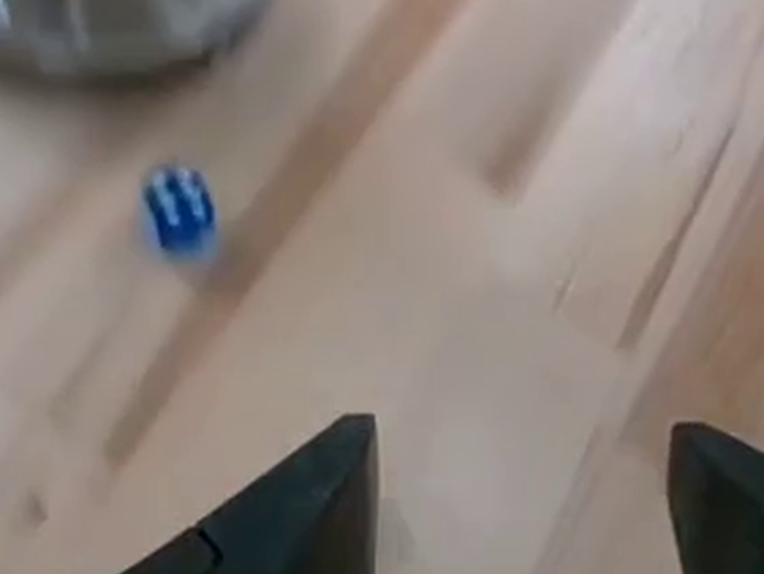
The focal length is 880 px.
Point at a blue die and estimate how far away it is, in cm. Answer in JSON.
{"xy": [178, 199], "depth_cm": 20.2}
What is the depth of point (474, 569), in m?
0.205
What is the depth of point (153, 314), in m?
0.205
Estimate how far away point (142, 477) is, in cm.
19.2
